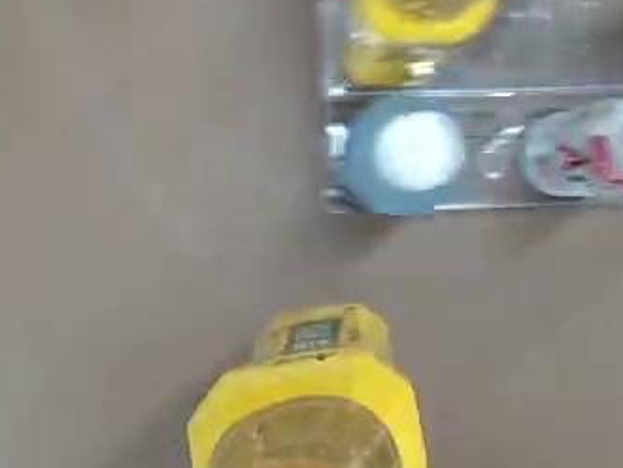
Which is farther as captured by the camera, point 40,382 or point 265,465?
point 40,382

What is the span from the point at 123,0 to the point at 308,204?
0.704ft

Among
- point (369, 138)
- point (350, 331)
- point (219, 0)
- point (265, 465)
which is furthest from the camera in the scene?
point (219, 0)

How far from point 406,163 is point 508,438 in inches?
13.12

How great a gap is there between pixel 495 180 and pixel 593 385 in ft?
0.634

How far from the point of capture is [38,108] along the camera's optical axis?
58.5 centimetres

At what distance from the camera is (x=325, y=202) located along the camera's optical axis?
59.0 centimetres

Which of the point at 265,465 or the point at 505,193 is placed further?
the point at 505,193

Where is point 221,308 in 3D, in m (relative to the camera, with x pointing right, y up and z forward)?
(-0.072, -0.061, 0.595)

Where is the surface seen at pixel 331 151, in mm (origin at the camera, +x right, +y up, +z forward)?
(16, 65, 582)

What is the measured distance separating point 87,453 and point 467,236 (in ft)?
1.174

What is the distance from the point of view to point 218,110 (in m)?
0.585

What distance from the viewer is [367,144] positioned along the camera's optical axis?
15.22 inches

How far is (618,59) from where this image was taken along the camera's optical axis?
530 mm

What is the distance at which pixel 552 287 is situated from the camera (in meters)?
0.594

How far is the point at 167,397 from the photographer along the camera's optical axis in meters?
0.600

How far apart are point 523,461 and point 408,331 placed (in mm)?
149

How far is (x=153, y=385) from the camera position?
599 mm

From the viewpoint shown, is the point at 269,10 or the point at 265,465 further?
the point at 269,10

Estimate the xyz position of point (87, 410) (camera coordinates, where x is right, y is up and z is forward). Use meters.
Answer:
(-0.181, -0.144, 0.601)

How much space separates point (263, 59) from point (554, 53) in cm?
22.2

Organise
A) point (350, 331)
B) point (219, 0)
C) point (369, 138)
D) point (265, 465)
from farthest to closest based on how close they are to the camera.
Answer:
point (219, 0) → point (369, 138) → point (350, 331) → point (265, 465)

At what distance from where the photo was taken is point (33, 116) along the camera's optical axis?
0.586 m
